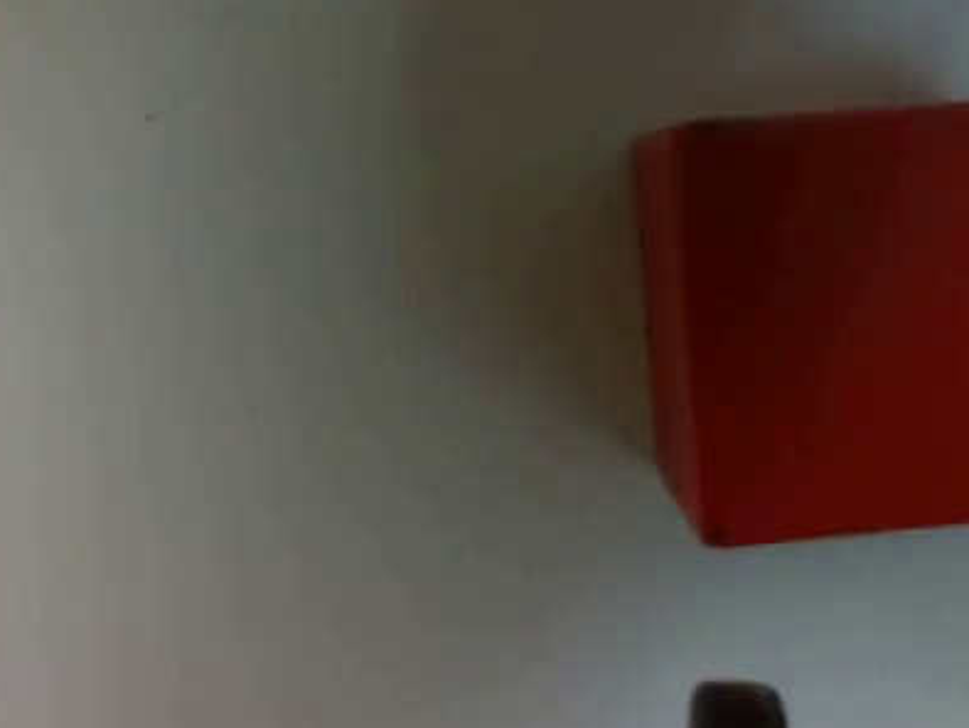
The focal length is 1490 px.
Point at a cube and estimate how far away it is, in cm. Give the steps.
Position in the image: (879, 323)
Edge pixels: (860, 111), (894, 530)
Size in the image = √((894 − 860)² + (530 − 111)²) = 420 px
Real size ≈ 5.0 cm
Depth = focal length × real size / size in the image = 1490 × 5.0 / 420 = 17.7 cm
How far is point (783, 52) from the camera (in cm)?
22.2
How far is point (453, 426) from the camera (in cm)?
22.5
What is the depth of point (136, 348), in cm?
22.1
